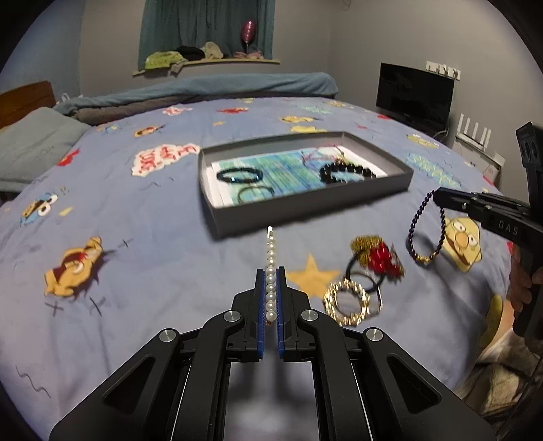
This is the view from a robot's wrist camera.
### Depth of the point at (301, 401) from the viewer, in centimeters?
9.9 centimeters, roughly.

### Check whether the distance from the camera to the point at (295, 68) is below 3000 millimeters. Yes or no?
Yes

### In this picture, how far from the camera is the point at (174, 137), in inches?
About 18.7 inches from the camera.

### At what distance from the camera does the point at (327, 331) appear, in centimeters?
Around 6.5 centimeters.

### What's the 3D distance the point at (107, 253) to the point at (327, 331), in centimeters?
Best guess: 22.7 centimeters.

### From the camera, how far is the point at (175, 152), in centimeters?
That's 38.3 centimeters.

